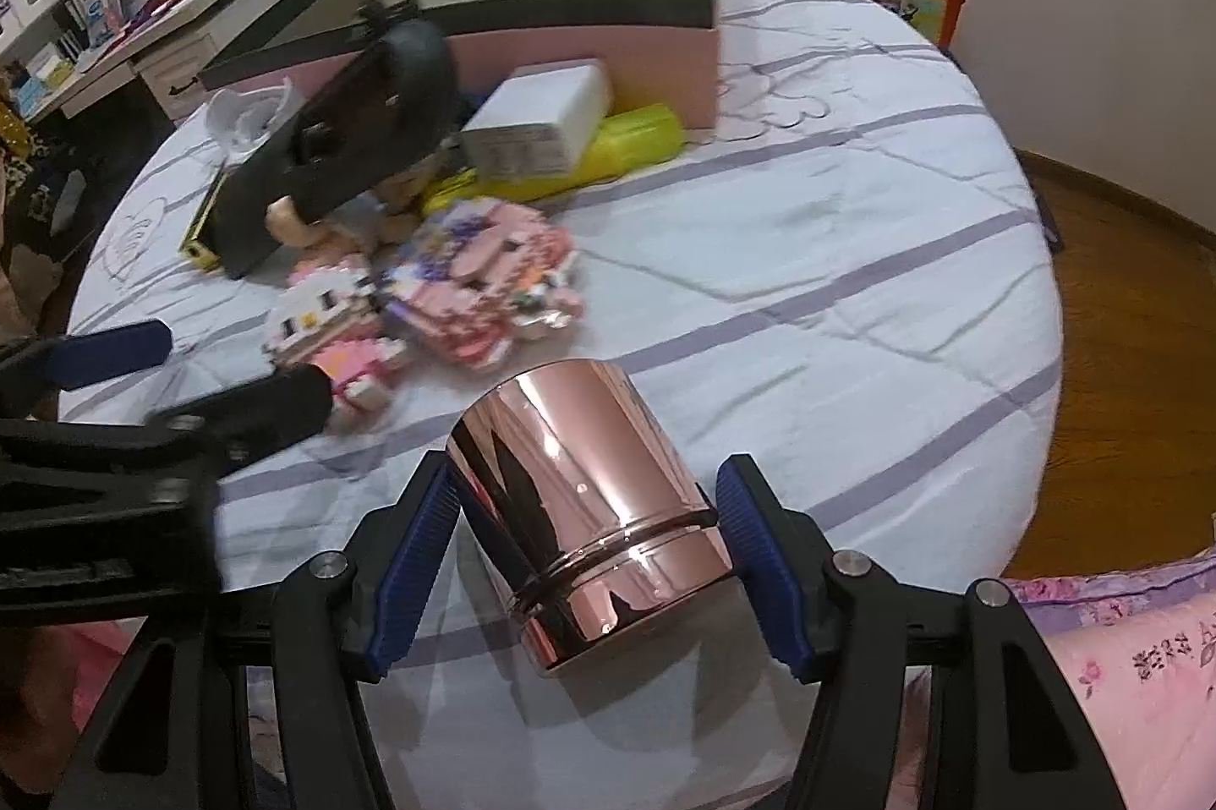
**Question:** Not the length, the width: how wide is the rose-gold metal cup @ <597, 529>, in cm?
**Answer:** around 4.1 cm

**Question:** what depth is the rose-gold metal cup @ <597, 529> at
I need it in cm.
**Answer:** around 8.3 cm

